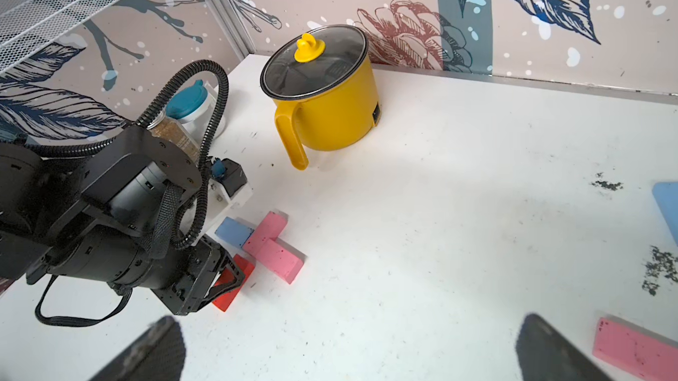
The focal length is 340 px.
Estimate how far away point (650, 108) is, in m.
0.42
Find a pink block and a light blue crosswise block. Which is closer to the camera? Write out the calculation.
Pink block: pixel (641, 355), depth ~ 26.9 cm
Light blue crosswise block: pixel (233, 232), depth ~ 48.3 cm
Depths: 26.9 < 48.3
Answer: pink block
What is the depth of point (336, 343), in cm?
35.7
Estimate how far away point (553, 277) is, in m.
0.34
